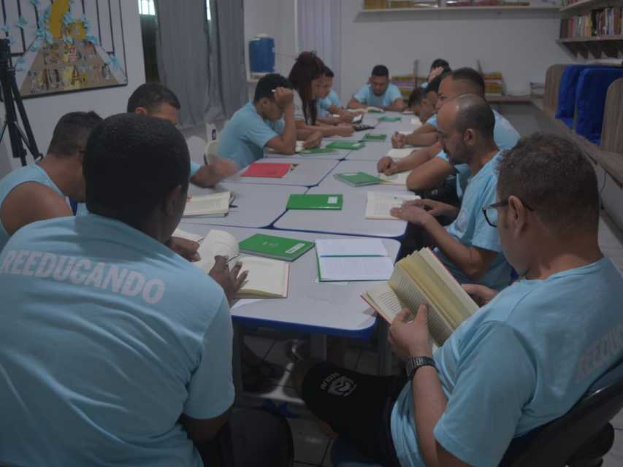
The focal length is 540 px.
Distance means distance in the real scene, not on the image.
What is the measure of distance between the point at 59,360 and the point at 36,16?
2.92m

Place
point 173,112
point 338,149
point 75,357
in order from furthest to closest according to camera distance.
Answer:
point 338,149 → point 173,112 → point 75,357

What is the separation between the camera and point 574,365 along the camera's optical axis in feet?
2.68

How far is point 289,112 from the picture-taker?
331cm

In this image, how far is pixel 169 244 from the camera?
165 cm

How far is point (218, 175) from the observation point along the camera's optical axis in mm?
2613

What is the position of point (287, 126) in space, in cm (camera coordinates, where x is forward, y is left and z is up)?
(333, 15, 66)

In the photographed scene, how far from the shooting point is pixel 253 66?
608cm

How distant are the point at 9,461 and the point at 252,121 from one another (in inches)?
106

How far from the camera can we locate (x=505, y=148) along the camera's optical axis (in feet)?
7.69

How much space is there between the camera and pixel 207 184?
8.56 ft

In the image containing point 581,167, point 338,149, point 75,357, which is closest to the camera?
point 75,357

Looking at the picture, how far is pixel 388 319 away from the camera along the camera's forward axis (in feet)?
4.23

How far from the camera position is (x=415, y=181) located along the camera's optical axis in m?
2.47

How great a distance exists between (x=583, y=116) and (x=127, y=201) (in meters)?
3.31

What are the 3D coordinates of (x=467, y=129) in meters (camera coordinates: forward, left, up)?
(1.89, -0.55, 0.37)

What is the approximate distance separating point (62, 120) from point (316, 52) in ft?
18.9

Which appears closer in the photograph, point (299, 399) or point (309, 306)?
point (309, 306)

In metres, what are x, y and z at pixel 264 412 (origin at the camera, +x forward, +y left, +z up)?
(1.26, 0.11, -0.42)

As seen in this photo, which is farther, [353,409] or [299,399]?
[299,399]

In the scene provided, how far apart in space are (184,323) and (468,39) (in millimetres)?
6532

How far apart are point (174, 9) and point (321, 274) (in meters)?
3.78

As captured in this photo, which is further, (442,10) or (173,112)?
(442,10)
